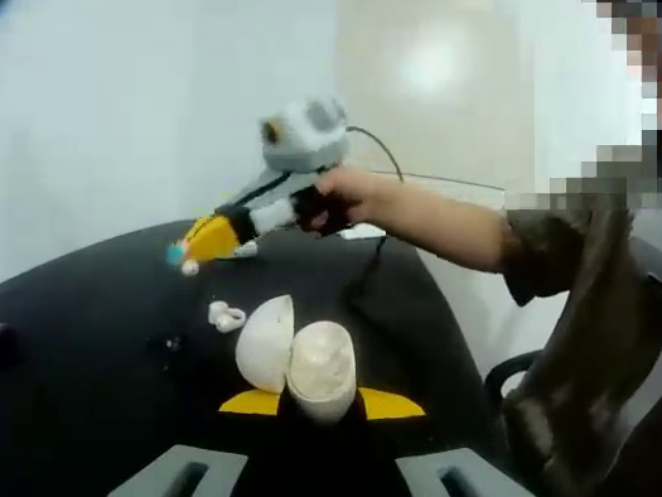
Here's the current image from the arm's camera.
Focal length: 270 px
(1) How far back from the lens is the open white charging case at pixel (293, 362)? A rough figure will do. Reply in plain English.
Solution: Close to 92 mm.
(2) Give me the range from the camera to the loose white earphone at pixel (225, 318). A rough figure will do. Reply in plain English.
Solution: Approximately 174 mm.
(3) The spot at pixel (428, 321): less than 400 mm from camera? (Y/N)
Solution: Y.
(4) I'd like the distance from the camera to the spot at pixel (178, 343). A rough figure will do. Reply in plain English.
Solution: Roughly 148 mm.
(5) Can you tell how far the spot at pixel (296, 38) is from the camera? A rough figure will do. Reply in plain English.
Solution: Its depth is about 556 mm.
